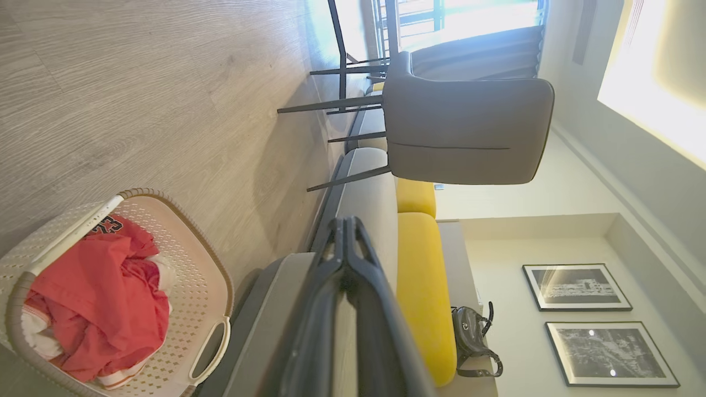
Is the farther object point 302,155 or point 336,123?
point 336,123

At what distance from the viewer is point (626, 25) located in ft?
7.082

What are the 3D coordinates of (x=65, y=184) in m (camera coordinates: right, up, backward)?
(-0.425, 0.006, -0.383)

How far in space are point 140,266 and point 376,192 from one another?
3.642 ft

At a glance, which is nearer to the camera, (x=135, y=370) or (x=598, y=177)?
(x=135, y=370)

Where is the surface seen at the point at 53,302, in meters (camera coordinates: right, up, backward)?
(-0.362, -0.139, -0.306)

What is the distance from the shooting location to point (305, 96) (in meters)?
1.340

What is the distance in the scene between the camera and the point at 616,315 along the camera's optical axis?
2.106 metres

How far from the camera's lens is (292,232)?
109.4 centimetres

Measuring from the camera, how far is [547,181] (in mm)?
2921

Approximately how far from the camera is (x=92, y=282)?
341mm

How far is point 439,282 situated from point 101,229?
1.817m

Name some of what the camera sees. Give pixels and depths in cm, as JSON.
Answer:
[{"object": "basket", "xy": [207, 275], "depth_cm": 48.7}, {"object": "grey chair", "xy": [469, 133], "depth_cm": 92.5}]

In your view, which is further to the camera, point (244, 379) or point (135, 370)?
point (244, 379)

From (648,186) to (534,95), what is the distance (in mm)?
2679

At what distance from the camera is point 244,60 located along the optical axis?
860mm

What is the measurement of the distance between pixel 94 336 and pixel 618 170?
3895mm

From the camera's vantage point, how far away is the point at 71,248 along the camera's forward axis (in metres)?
0.335
